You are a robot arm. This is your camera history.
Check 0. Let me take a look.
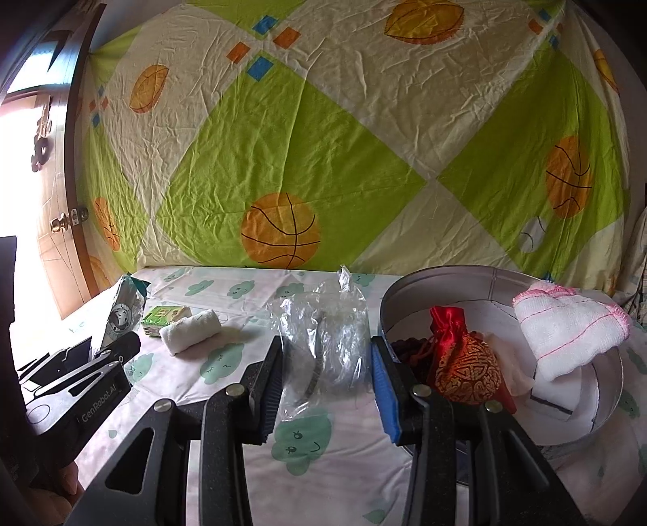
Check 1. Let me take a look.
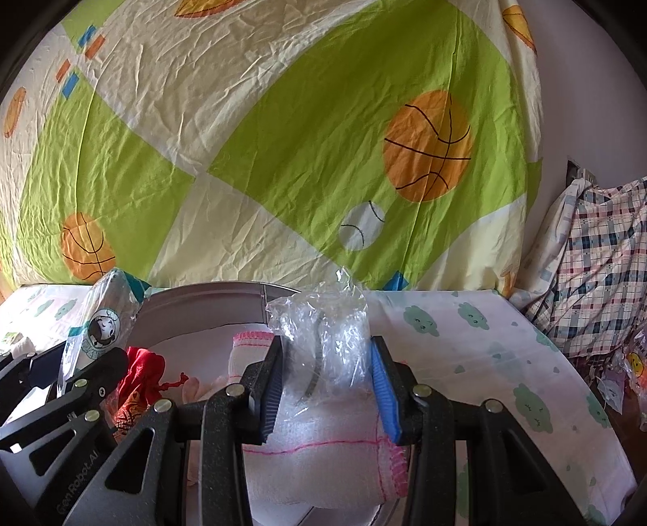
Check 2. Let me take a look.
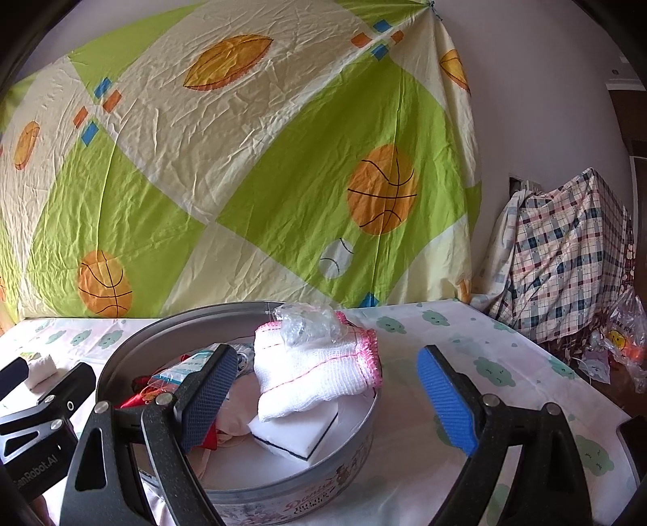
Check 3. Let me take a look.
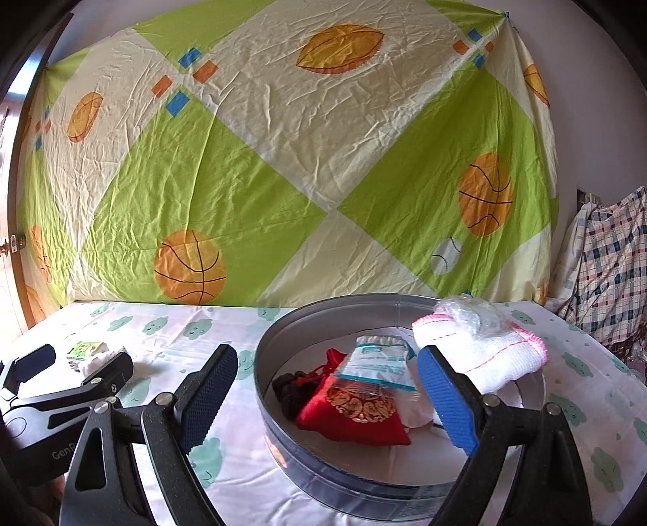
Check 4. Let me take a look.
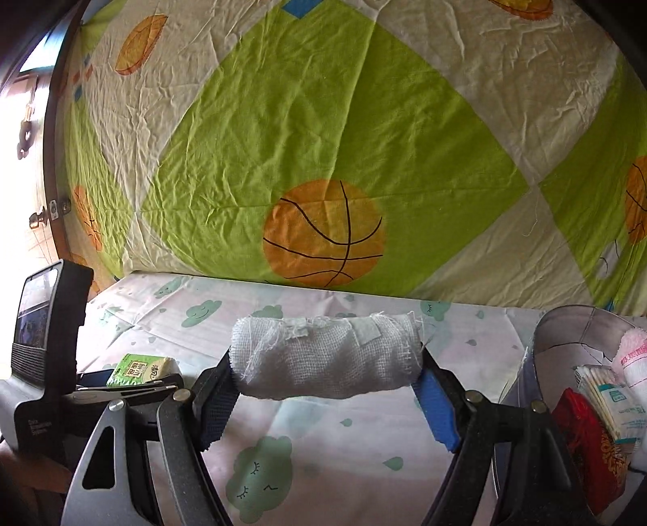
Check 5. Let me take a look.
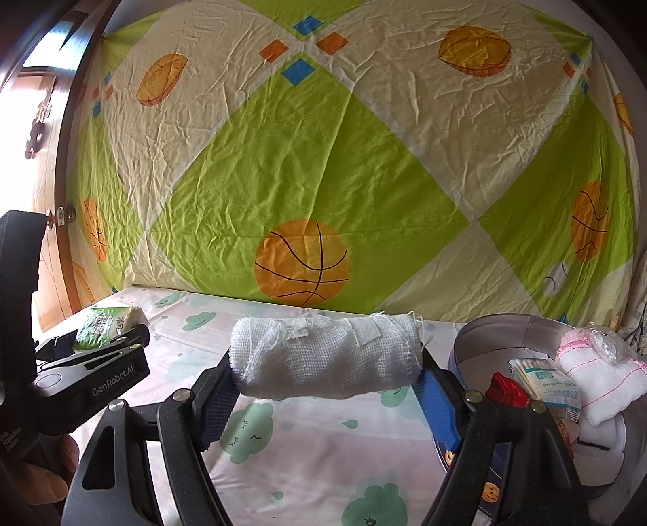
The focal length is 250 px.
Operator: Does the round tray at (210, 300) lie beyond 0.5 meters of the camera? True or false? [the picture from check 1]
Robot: False
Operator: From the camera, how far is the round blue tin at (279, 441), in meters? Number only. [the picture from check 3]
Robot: 0.126
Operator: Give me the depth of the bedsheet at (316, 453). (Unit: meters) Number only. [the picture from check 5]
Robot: 0.164
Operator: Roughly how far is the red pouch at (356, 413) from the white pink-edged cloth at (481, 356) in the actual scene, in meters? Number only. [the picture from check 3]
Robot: 0.115
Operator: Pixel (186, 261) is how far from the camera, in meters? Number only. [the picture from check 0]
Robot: 0.509
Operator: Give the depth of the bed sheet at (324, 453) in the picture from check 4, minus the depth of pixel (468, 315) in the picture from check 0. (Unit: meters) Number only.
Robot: -0.146
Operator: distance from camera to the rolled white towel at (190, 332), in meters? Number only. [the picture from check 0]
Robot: 0.261
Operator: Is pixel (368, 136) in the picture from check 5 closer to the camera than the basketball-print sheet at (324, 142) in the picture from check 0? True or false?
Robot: True
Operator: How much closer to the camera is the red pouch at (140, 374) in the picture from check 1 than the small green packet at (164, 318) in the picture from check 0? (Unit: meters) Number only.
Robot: 0.149
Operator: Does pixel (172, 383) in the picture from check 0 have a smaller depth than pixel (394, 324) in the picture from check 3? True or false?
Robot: True
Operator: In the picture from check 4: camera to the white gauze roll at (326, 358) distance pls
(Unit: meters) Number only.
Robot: 0.088
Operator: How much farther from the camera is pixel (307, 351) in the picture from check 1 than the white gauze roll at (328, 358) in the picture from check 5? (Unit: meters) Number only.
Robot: 0.027
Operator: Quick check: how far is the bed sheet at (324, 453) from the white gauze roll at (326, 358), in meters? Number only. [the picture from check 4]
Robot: 0.109
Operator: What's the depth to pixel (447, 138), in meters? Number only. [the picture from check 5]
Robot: 0.268
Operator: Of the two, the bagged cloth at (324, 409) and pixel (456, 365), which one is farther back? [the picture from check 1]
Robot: pixel (456, 365)
